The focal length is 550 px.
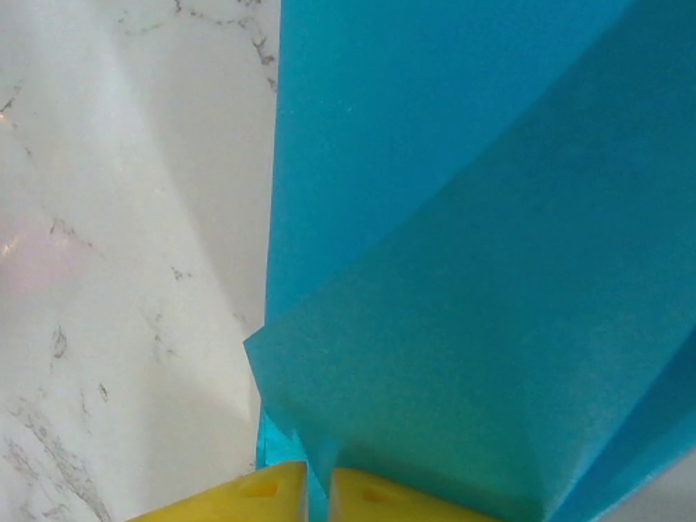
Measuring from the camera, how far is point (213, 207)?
0.101m

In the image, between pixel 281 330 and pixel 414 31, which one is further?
pixel 281 330

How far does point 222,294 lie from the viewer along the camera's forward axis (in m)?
0.104

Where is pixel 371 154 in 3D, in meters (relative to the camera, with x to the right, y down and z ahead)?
(0.003, -0.014, 0.075)

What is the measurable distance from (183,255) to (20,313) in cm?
10.1

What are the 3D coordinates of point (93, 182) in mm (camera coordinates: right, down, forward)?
(-61, -19, 129)

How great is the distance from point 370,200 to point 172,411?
78 mm

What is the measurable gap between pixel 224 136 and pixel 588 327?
0.219ft

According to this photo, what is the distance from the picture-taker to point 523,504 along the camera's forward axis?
2.80 inches

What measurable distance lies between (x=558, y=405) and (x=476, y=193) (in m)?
0.027

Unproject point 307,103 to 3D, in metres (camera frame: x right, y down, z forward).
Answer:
(-0.006, -0.023, 0.080)

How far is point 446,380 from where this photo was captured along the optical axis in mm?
74

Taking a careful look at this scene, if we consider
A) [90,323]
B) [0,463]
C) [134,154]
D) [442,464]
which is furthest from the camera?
[0,463]

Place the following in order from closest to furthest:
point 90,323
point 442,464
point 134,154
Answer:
point 442,464 → point 134,154 → point 90,323

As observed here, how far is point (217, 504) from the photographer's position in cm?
7.2

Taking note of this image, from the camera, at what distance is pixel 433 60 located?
6.7 centimetres

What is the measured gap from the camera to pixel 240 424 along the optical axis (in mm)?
107

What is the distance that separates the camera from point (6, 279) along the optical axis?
17.8 centimetres

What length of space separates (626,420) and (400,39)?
2.06 inches

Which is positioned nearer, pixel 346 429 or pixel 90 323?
pixel 346 429

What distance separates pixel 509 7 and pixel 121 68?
85 millimetres

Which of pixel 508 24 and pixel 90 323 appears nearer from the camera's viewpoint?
pixel 508 24

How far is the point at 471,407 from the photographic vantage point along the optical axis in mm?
72
